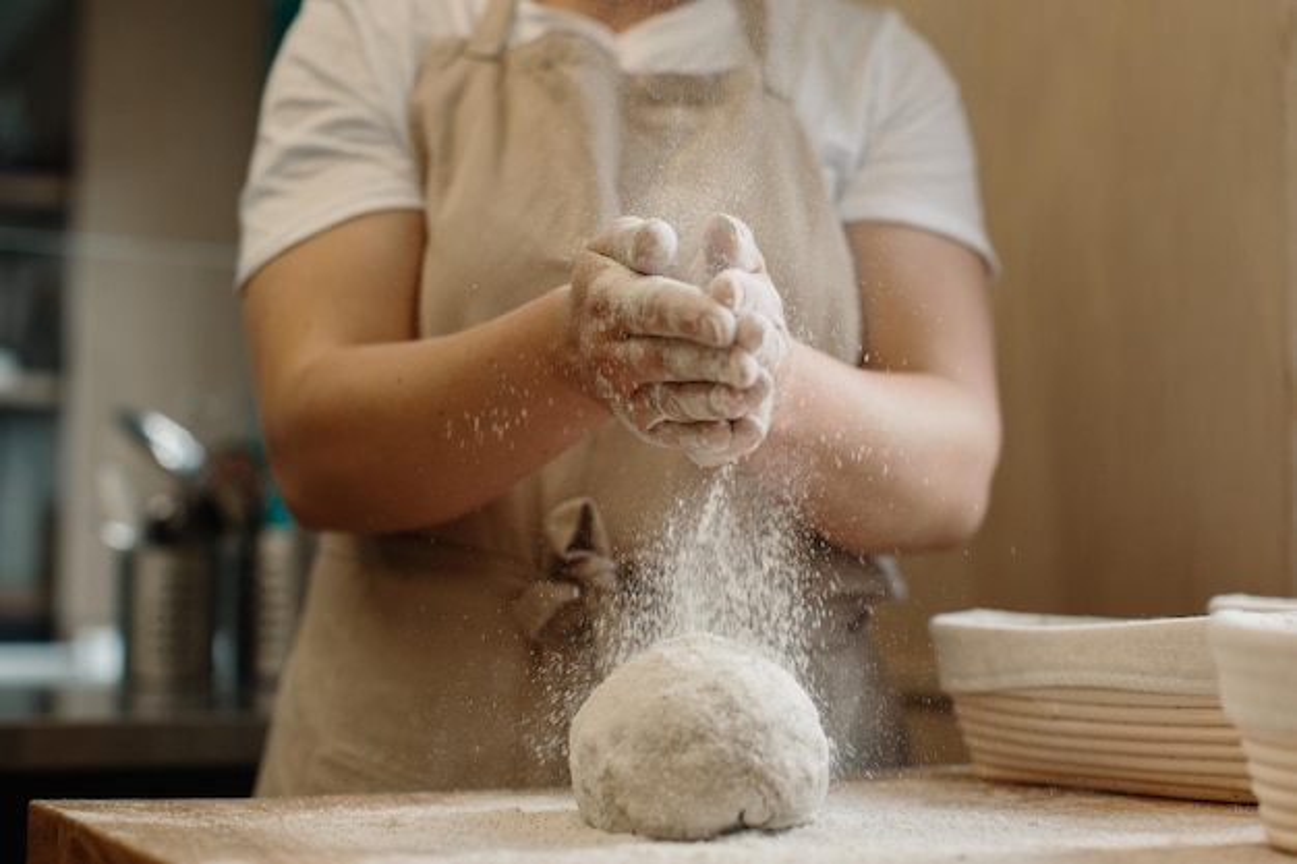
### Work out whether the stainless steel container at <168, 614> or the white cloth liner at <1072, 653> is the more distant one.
The stainless steel container.

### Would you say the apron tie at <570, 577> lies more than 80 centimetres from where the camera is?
Yes.

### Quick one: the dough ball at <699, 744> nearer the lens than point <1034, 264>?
Yes.

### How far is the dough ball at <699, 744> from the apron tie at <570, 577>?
27 centimetres.

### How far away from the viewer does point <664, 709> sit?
135 centimetres.

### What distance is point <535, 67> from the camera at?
172 centimetres.

